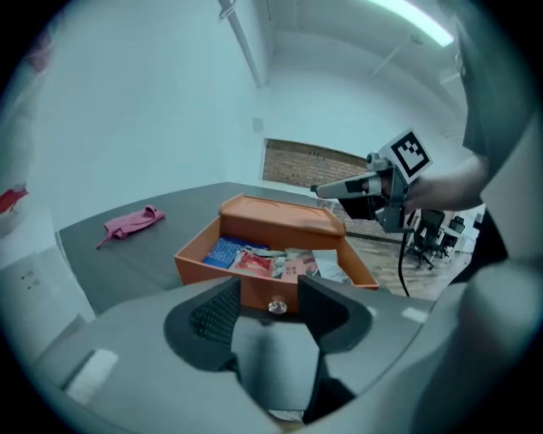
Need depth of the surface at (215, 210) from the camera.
It's about 414 mm away.
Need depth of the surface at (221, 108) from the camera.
It's about 756 mm away.
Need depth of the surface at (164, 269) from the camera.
It's about 151 mm away.
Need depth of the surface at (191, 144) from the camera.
It's about 605 mm away.
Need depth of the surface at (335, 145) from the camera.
It's about 1539 mm away.
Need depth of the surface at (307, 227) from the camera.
It's about 216 mm away.
